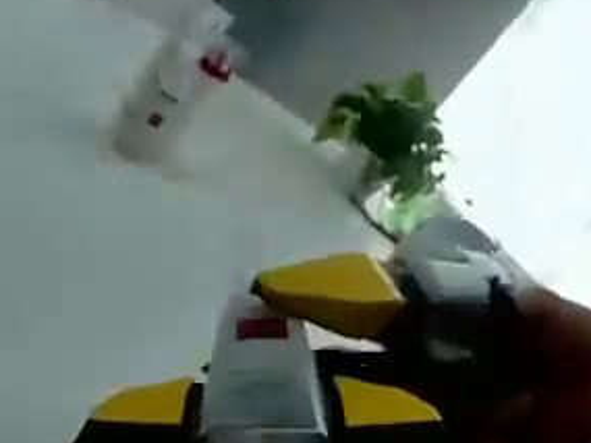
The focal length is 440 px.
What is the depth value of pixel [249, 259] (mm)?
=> 472 mm.
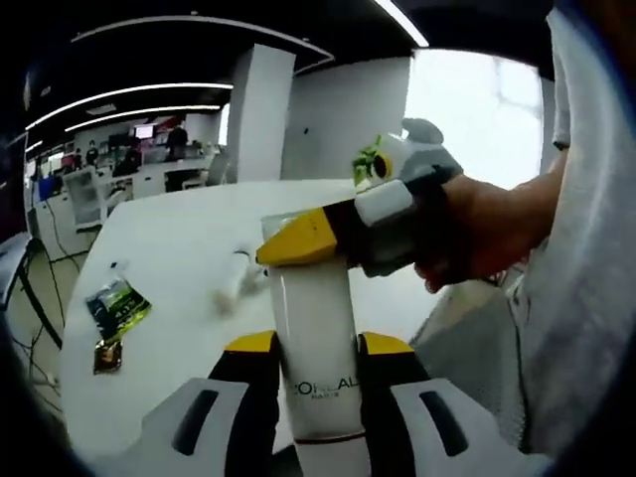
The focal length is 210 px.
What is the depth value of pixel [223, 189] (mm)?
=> 1010 mm.
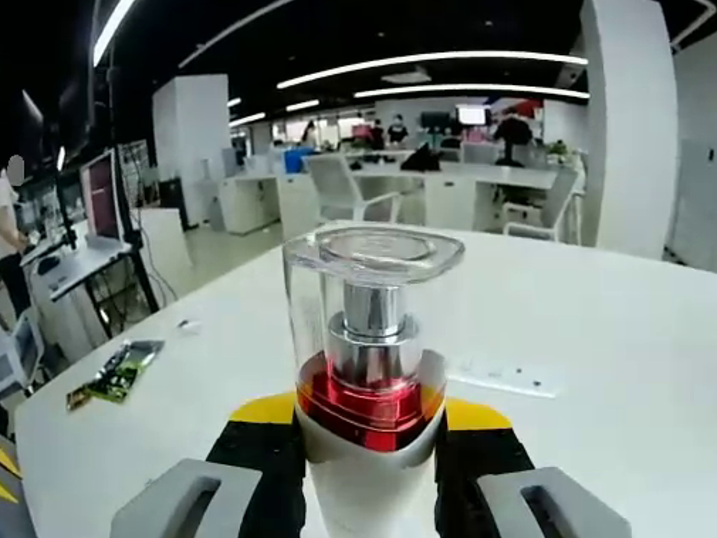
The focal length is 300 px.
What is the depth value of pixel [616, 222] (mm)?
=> 1718 mm.
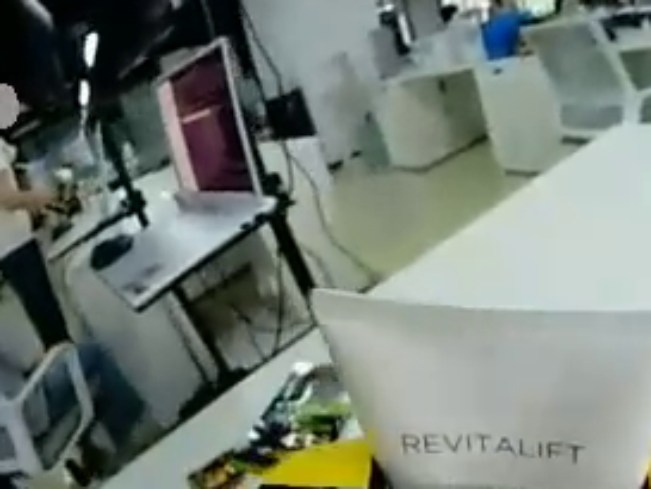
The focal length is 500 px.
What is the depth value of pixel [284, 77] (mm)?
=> 4689 mm.
